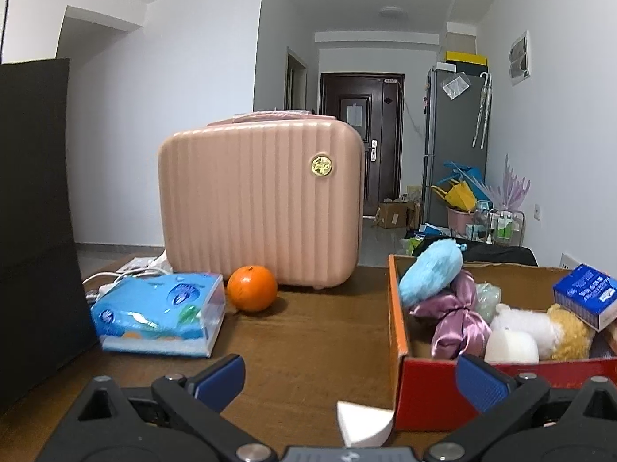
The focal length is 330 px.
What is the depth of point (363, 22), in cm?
327.4
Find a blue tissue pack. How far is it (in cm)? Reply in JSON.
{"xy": [160, 312], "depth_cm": 29.1}
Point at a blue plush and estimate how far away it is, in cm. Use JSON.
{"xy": [429, 272], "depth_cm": 31.3}
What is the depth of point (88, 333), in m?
0.29
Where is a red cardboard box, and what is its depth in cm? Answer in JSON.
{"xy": [575, 375], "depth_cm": 20.1}
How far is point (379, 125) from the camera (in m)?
4.32
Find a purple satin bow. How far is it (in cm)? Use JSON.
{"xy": [460, 321], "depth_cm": 30.1}
